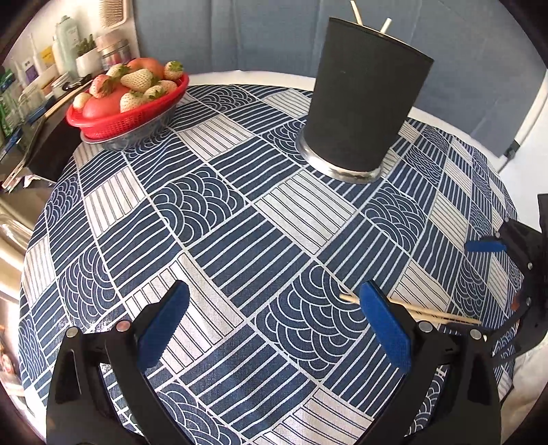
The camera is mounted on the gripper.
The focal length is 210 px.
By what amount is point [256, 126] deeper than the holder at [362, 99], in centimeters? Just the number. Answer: 11.2
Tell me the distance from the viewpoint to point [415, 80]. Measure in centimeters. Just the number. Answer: 11.9
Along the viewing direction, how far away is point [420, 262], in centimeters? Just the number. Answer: 17.9
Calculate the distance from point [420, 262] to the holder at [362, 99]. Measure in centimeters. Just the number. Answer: 16.9
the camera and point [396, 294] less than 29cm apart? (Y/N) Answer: Y
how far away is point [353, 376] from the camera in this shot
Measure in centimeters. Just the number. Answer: 12.4
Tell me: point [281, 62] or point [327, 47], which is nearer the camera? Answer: point [327, 47]
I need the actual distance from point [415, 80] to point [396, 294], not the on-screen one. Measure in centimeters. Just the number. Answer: 19.4
